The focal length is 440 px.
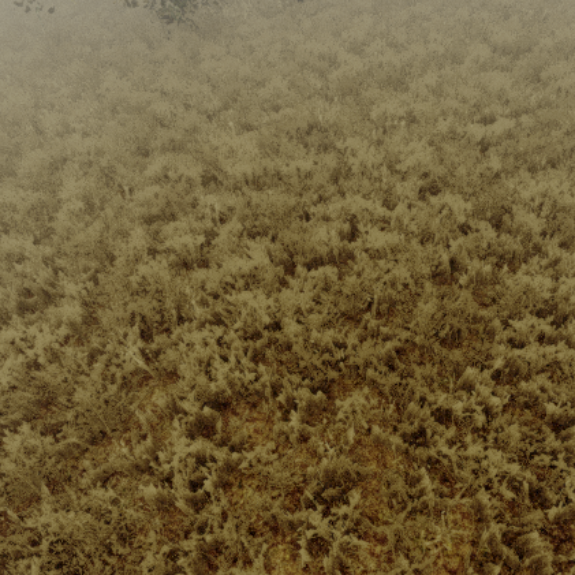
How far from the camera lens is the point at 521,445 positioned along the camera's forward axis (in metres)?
3.54

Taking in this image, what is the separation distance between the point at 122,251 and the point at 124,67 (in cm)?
837

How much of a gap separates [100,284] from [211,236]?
5.66 feet

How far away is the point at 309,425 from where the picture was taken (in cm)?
447

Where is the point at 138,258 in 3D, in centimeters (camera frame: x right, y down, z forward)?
(-196, -34, 617)

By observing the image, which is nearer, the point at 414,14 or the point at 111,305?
the point at 111,305

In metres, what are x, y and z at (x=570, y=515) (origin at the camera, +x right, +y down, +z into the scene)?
(2.42, 1.95, 3.33)

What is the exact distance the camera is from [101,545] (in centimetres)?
374

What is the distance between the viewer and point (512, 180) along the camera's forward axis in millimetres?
6491

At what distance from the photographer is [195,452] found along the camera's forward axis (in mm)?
4124

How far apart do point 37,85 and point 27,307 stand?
8279 mm

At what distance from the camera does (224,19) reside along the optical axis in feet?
50.0

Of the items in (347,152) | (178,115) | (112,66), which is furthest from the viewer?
(112,66)

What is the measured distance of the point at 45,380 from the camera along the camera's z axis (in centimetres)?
480

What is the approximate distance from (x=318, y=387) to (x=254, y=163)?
4395 mm

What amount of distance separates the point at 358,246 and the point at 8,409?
15.0ft

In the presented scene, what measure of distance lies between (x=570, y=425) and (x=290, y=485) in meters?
2.84

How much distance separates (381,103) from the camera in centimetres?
875

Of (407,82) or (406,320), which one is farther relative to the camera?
(407,82)

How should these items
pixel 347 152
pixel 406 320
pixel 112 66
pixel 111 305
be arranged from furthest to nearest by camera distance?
pixel 112 66, pixel 347 152, pixel 111 305, pixel 406 320

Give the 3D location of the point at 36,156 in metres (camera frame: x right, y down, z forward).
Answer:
(-4.47, -2.29, 8.68)

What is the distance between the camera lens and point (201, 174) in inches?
302

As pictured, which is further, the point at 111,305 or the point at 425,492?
the point at 111,305
